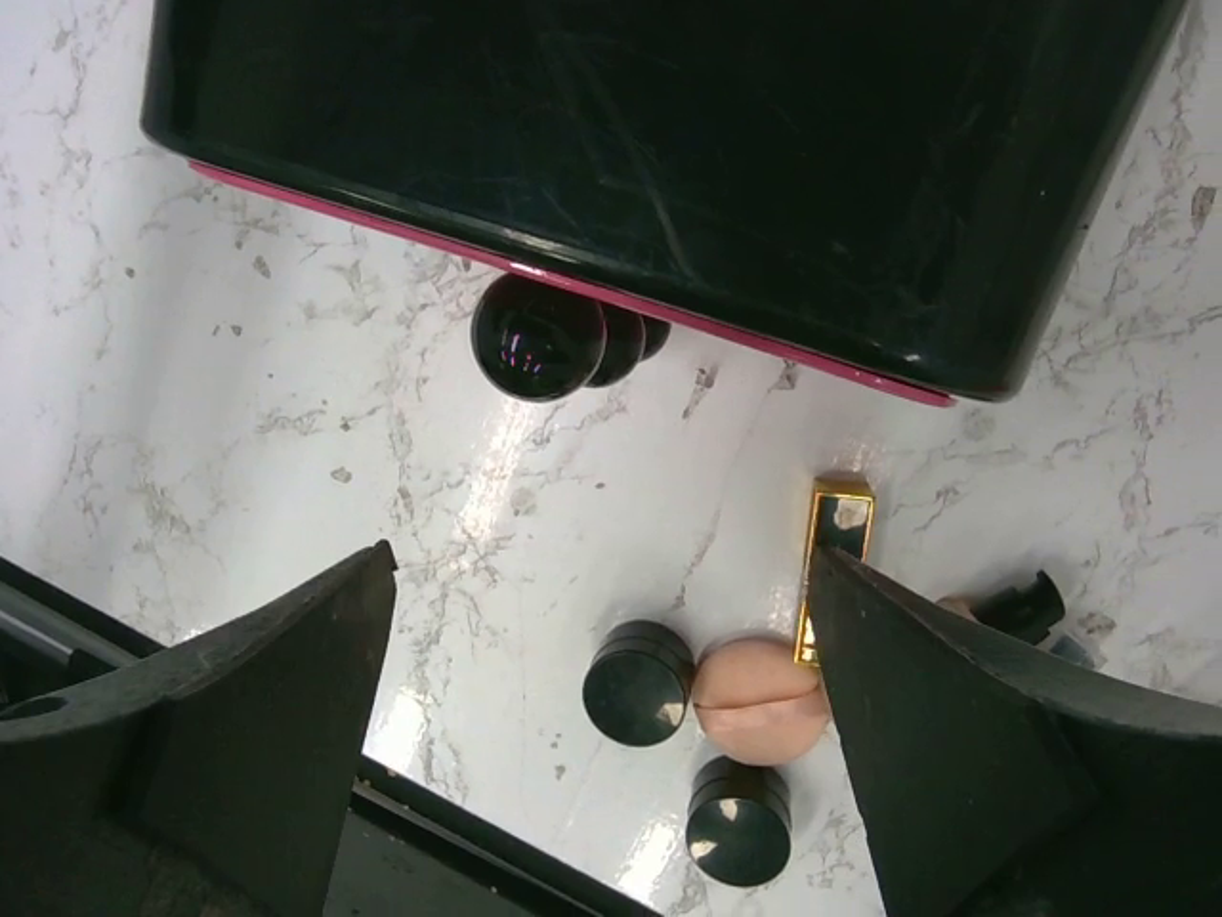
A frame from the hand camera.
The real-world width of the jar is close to 4.4cm.
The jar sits 31.4cm from the camera.
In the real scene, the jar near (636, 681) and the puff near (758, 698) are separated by 5.5cm, point to point.
